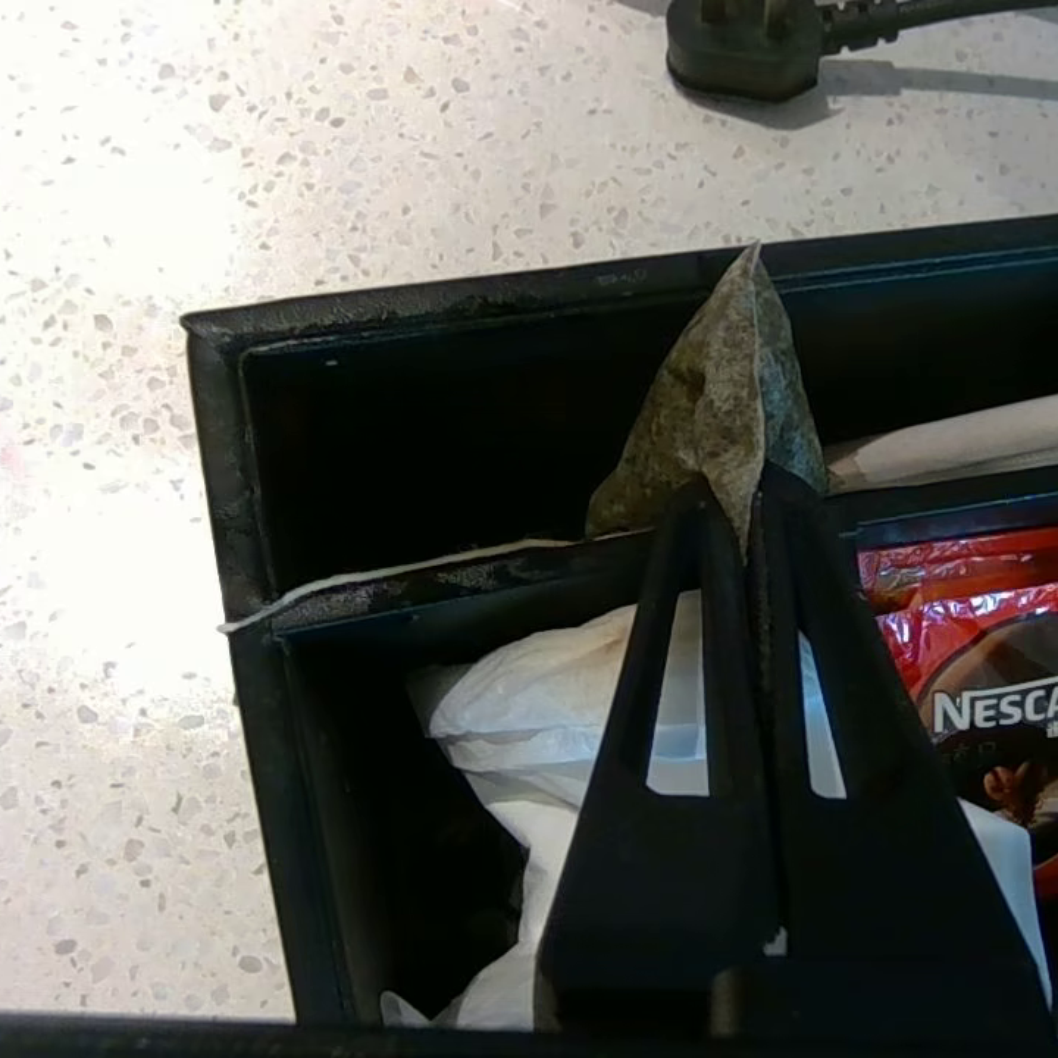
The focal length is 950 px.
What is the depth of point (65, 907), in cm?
17.8
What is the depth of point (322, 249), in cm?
23.1
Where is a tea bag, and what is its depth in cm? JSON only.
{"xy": [722, 420], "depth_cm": 12.4}
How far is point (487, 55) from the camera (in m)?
0.253
